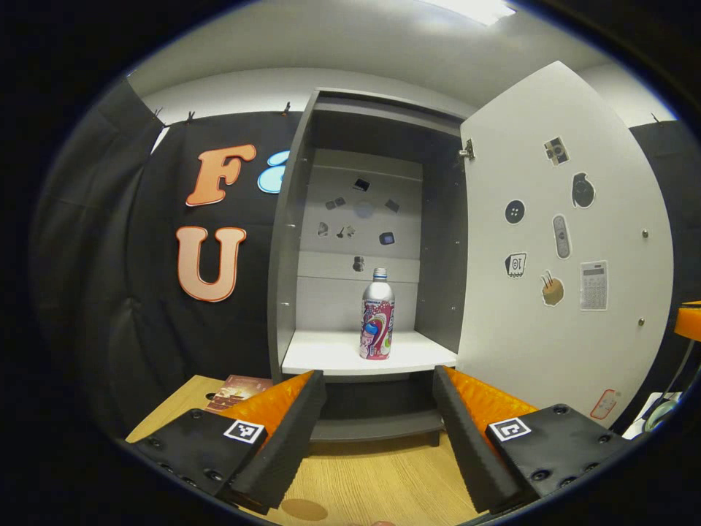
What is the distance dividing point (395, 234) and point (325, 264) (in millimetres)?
238

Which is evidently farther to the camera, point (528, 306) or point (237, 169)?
point (237, 169)

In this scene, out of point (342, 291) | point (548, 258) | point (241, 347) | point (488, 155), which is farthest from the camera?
point (241, 347)

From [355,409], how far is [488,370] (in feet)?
1.22

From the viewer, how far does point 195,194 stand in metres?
0.82

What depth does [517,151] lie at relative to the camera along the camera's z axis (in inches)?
10.15

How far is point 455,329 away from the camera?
0.45m

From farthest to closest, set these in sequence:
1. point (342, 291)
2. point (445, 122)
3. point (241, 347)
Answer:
point (241, 347), point (342, 291), point (445, 122)

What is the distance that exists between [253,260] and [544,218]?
873mm

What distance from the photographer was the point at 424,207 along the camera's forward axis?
68.1 cm

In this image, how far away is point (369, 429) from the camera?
1.316 feet

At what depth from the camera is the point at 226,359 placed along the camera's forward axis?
80.0 cm

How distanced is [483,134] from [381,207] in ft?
1.34

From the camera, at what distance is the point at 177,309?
0.78 m

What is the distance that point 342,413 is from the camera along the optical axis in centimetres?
47.9

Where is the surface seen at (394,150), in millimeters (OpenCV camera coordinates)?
(127, -392, 631)

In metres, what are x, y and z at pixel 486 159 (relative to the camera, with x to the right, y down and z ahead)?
(0.248, -0.224, 0.342)

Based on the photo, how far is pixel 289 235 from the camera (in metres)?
0.46

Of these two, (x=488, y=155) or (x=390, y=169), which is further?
(x=390, y=169)

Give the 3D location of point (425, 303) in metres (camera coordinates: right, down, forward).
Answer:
(0.211, 0.131, 0.627)

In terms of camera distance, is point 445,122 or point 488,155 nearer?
point 488,155

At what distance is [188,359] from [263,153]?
3.564ft

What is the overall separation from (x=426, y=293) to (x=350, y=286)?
222 millimetres
